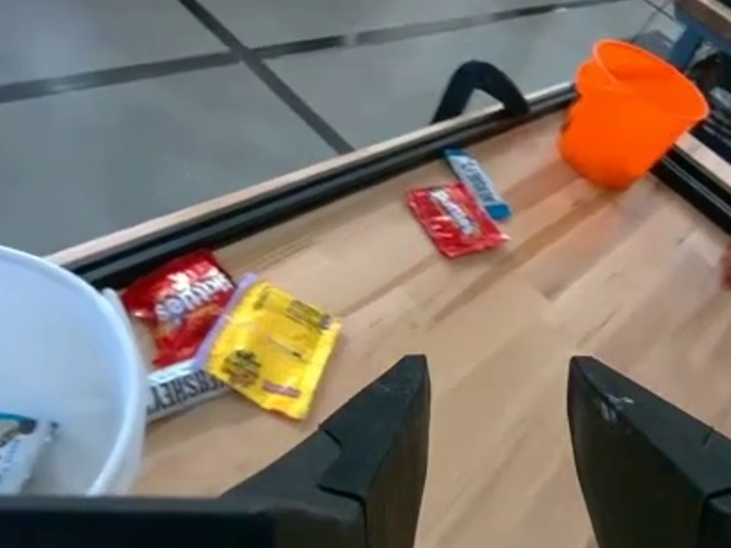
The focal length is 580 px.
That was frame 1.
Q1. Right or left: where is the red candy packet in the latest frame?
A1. left

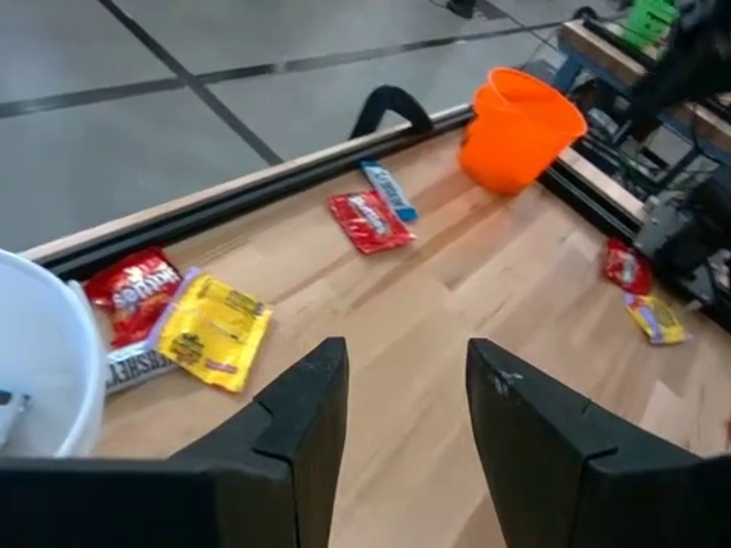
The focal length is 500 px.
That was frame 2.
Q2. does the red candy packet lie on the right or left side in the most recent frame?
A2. left

